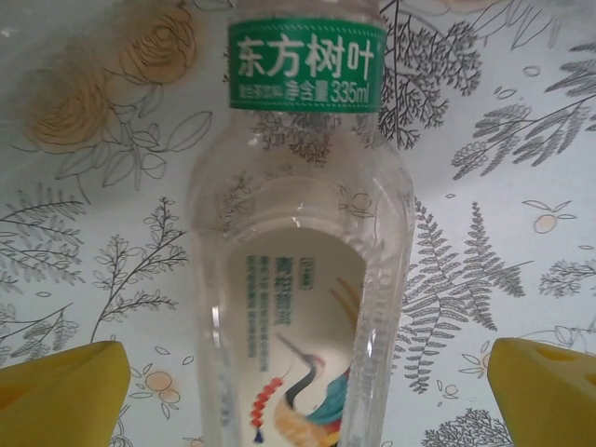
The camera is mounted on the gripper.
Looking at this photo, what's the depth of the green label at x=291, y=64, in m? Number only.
0.081
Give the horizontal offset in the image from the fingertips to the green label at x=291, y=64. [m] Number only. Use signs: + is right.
-0.004
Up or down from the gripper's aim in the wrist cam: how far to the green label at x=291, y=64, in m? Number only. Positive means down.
-0.069
